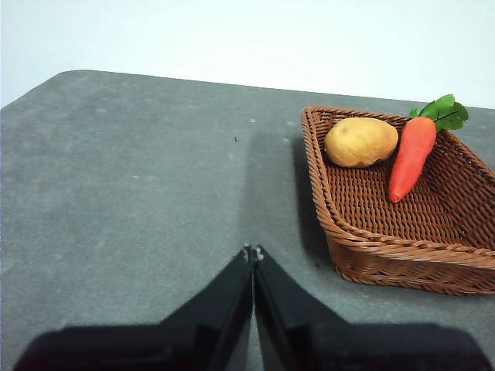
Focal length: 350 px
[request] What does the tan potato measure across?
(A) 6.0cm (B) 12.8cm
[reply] A
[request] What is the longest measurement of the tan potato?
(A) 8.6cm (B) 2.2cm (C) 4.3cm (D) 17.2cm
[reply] A
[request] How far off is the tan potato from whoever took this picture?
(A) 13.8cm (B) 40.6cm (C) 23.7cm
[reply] B
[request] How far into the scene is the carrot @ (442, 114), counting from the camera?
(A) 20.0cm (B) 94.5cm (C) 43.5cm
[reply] C
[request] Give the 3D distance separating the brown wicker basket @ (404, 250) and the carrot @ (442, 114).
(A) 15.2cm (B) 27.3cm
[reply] B
